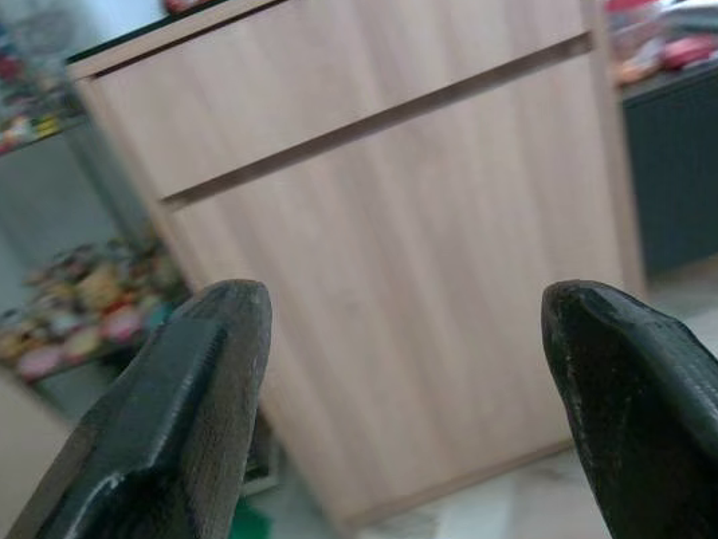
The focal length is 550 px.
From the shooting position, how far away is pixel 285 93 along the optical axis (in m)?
0.61

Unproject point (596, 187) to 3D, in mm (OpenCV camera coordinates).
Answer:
(314, -109, 715)

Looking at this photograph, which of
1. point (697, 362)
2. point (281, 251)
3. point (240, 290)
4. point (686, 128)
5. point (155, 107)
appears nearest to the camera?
point (697, 362)

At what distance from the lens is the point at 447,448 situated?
0.89m

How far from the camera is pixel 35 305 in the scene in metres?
1.16

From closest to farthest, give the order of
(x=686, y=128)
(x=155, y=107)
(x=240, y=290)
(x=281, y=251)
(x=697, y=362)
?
1. (x=697, y=362)
2. (x=240, y=290)
3. (x=155, y=107)
4. (x=281, y=251)
5. (x=686, y=128)

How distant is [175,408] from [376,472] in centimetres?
89.7

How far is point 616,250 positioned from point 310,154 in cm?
44.8

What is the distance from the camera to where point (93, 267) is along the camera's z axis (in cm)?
118.5

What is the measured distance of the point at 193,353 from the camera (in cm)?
7.0

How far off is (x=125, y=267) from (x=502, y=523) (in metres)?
0.87

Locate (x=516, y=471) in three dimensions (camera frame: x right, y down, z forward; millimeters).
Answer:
(283, 364, 989)

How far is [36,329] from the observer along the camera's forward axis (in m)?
1.08

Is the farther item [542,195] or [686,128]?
[686,128]

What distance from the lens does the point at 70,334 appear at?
1.06 metres

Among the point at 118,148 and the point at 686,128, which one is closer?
the point at 118,148

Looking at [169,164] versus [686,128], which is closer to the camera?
[169,164]

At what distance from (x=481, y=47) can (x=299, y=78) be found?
0.689 ft

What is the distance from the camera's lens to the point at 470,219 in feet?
2.35

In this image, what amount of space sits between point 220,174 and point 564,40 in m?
0.43

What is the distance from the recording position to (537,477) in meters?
0.96

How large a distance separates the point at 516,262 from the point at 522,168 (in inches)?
5.30

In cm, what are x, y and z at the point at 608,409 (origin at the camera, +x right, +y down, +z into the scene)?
(3.5, 2.0, 7.7)
